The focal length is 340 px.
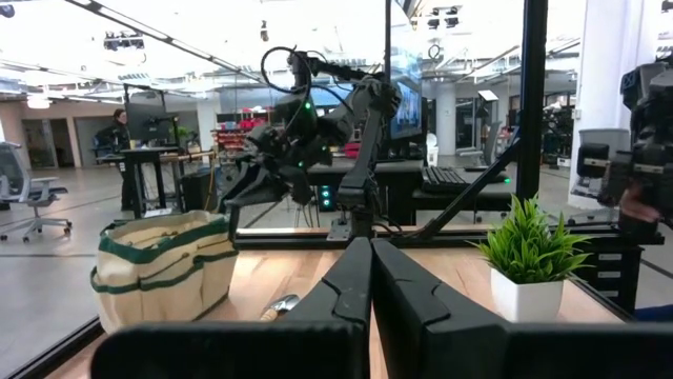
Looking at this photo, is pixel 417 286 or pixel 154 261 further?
pixel 154 261

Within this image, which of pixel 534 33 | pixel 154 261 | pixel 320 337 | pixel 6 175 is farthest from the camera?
pixel 6 175

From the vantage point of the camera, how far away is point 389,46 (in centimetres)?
104.4

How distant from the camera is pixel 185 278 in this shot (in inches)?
18.26

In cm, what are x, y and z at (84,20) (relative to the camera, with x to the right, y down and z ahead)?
(-331.0, -223.3, 437.5)

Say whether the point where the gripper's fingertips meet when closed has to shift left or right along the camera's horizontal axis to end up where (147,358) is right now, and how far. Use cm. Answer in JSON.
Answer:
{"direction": "left", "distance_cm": 3.1}

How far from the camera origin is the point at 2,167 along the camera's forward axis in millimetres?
3205

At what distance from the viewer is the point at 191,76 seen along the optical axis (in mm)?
4713

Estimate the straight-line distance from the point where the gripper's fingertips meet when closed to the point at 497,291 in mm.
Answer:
459

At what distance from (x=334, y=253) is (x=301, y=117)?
1.069ft

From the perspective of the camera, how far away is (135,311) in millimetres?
420

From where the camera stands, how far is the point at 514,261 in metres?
0.45

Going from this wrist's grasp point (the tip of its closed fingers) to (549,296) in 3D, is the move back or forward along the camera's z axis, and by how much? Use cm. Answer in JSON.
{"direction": "forward", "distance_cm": 33.6}

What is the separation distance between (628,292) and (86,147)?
6165 millimetres

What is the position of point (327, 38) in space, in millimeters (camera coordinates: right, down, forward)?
(-156, -2039, 4496)

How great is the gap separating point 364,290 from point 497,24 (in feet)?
16.45

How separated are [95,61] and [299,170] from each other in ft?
17.77

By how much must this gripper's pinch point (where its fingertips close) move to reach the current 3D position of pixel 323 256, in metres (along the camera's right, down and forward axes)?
(-0.045, 0.119, 0.631)

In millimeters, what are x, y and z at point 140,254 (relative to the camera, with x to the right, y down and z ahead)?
(-244, 76, 414)

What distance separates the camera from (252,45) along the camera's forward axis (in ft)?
14.90

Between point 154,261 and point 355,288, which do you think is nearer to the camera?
point 355,288

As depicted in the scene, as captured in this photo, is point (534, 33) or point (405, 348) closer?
point (405, 348)

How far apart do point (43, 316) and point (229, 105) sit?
3463mm

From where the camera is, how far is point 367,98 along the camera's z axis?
0.75 metres

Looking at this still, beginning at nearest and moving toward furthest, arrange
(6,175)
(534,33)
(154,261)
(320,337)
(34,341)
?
1. (320,337)
2. (154,261)
3. (534,33)
4. (34,341)
5. (6,175)

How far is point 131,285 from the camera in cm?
41.2

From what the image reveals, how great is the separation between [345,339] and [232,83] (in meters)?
5.17
